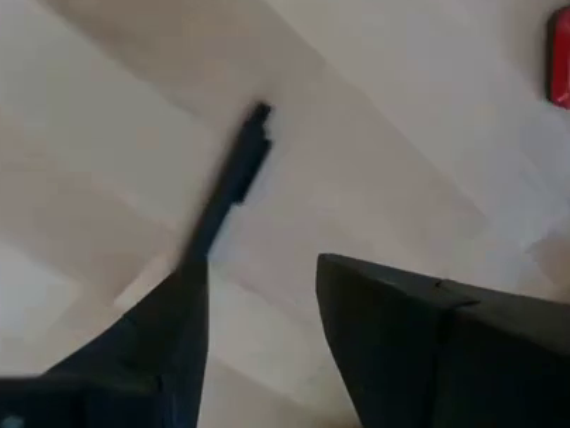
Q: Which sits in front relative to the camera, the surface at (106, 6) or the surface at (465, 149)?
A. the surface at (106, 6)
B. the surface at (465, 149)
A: A
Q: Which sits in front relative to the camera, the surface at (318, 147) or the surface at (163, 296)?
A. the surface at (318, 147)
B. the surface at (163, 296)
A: B
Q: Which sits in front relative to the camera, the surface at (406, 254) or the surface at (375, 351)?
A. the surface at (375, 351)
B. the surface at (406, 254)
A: A
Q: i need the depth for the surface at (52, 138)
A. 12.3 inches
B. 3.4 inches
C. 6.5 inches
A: C
